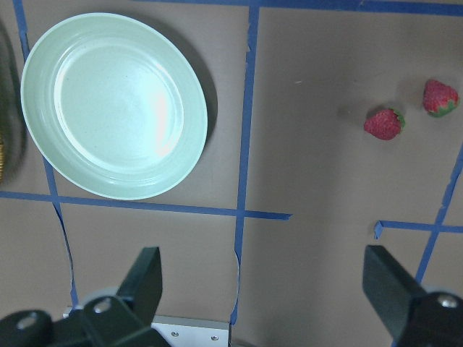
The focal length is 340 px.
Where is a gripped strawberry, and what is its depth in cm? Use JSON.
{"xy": [386, 124], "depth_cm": 33.1}
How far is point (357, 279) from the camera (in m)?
0.447
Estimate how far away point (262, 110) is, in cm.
36.2
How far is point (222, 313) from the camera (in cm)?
49.1
